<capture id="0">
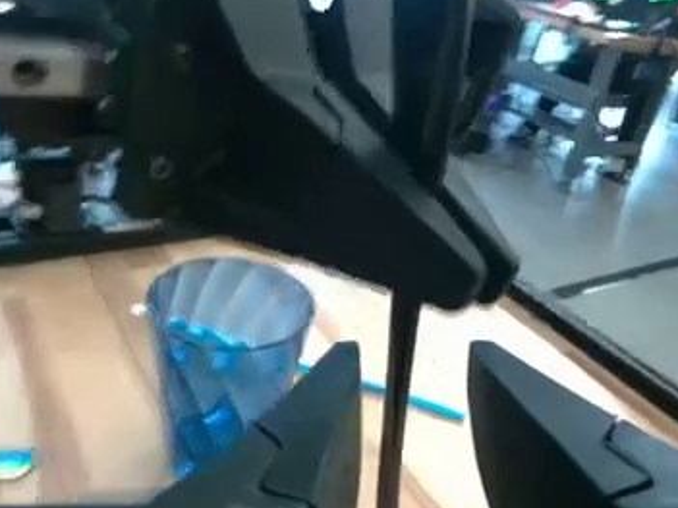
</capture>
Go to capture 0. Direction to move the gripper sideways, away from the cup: right.
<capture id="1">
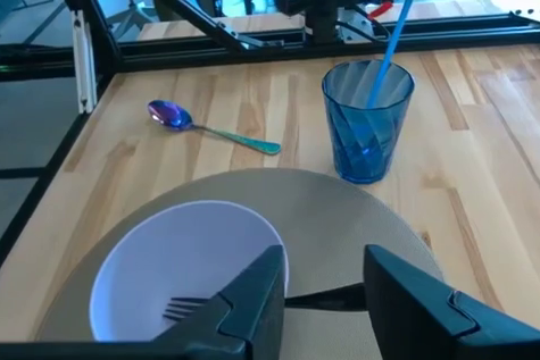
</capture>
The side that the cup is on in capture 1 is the right.
